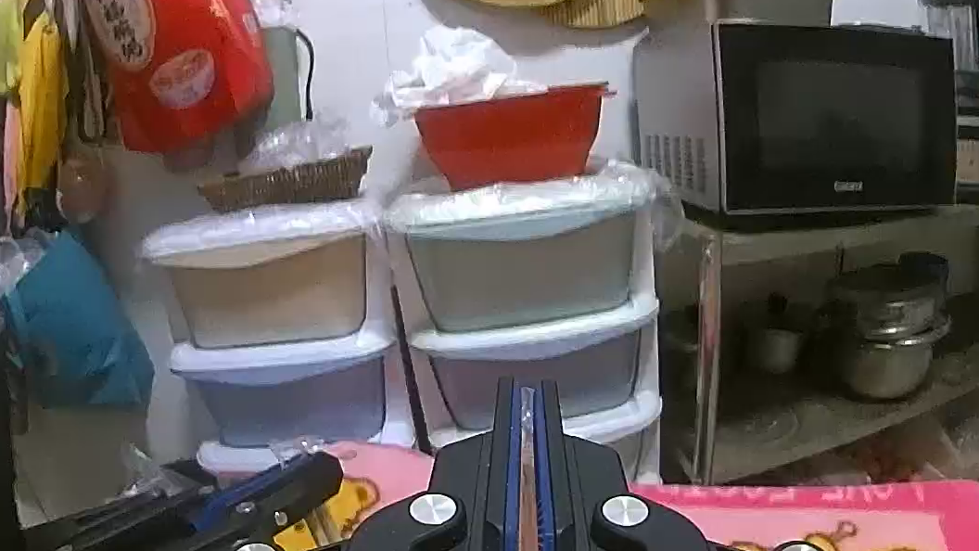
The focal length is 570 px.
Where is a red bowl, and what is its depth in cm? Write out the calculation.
Position in the image: (522, 138)
Edges: (426, 153), (598, 125)
Apparent size = √((598 − 426)² + (153 − 125)²) = 174 px
Real size ≈ 23.8 cm
Depth = focal length × real size ÷ apparent size = 570 × 23.8 ÷ 174 = 78.0 cm
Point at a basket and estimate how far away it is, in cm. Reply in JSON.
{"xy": [326, 180], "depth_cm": 72.6}
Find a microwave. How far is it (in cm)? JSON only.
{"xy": [759, 117], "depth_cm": 68.9}
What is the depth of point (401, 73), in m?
0.766
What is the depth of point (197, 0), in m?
0.672
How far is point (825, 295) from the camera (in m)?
1.131
